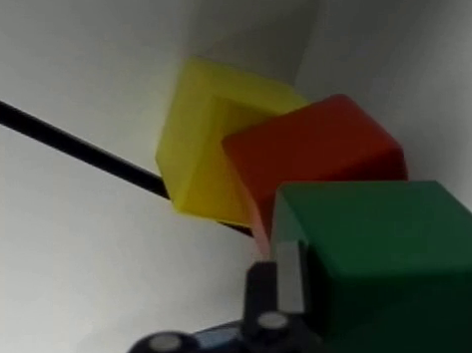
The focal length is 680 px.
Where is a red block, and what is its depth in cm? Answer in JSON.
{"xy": [320, 144], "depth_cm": 22.6}
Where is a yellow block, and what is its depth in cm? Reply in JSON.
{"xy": [228, 99], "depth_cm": 24.3}
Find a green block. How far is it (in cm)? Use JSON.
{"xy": [414, 270], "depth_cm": 15.4}
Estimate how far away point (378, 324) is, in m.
0.16
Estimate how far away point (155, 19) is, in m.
0.27
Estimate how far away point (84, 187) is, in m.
0.30
